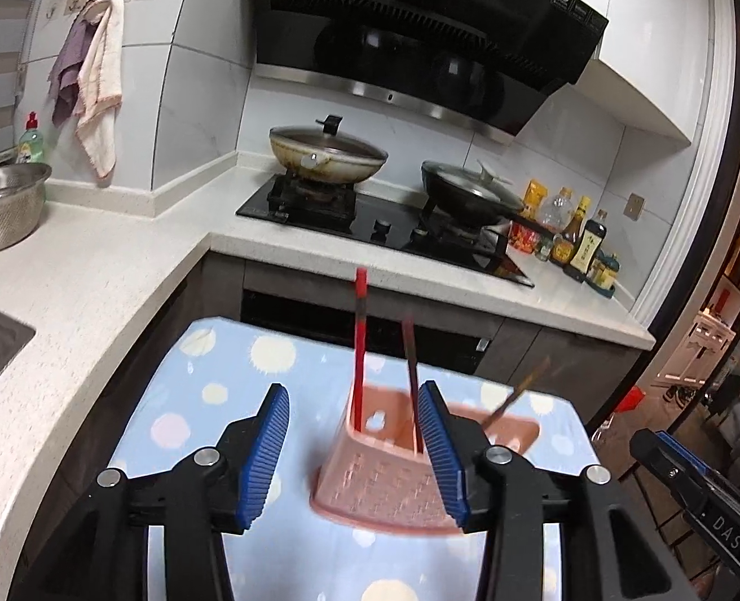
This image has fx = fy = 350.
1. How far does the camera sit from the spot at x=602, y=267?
approximately 104.4 centimeters
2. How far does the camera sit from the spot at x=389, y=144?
approximately 109.8 centimeters
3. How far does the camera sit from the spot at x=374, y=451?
approximately 23.0 centimeters
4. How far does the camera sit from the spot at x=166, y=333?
approximately 47.9 centimeters
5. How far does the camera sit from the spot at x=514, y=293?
approximately 77.3 centimeters
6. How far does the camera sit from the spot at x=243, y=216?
approximately 70.8 centimeters
